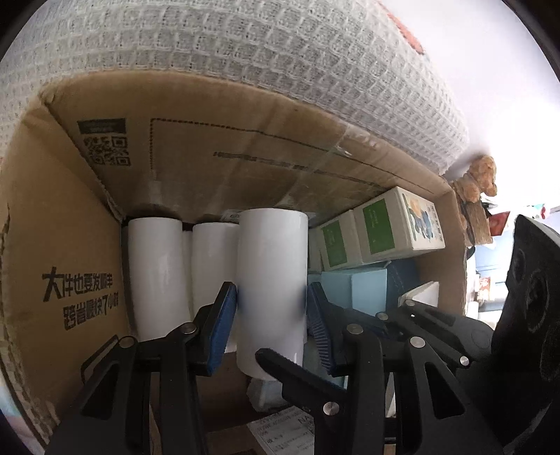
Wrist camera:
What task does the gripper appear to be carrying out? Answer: Picking or placing a white cylinder
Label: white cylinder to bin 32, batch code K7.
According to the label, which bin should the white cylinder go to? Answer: The white cylinder should go to bin 32.
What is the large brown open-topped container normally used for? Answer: It is normally used for holding and storing items.
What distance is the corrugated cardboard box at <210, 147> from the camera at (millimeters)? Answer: That's 83 mm.
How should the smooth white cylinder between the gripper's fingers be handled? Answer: Hold it upright with a steady, gentle grip so it doesn't slip or get dented.
